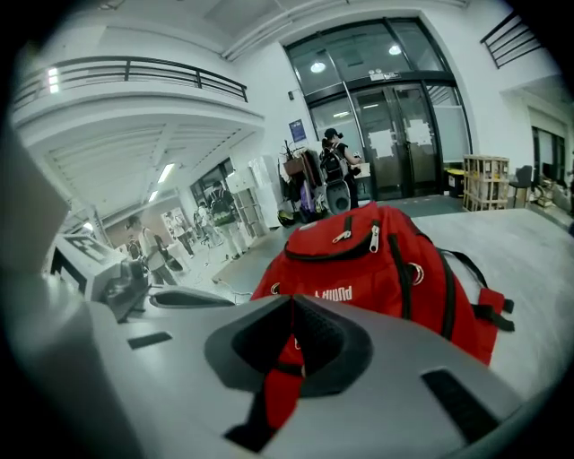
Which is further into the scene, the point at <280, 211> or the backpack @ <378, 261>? the point at <280, 211>
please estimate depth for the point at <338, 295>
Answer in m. about 0.22 meters
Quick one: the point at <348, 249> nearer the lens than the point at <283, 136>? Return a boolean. true
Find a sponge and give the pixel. no sponge in this image
